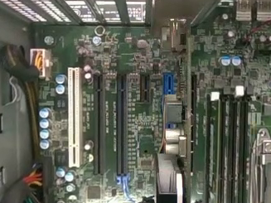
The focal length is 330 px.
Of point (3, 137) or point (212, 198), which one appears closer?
point (3, 137)

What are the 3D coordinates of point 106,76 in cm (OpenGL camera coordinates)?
(-2.5, 2.2, -29.3)

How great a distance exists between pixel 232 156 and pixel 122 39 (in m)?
0.14

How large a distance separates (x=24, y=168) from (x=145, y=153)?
0.10 m

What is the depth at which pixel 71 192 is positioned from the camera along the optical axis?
0.971 ft

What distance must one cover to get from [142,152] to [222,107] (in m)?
0.08

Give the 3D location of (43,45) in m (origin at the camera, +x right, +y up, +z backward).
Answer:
(-0.080, 0.049, -0.293)

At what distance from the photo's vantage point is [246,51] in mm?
289

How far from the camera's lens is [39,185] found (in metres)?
0.27

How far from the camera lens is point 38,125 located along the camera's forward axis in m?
0.29

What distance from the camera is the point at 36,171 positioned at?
0.27 metres

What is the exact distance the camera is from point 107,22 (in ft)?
0.94

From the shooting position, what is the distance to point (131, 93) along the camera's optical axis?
0.962ft

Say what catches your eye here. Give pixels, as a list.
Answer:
- gpu [170, 191]

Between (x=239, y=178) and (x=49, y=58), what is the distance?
199 mm

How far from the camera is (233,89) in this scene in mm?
281
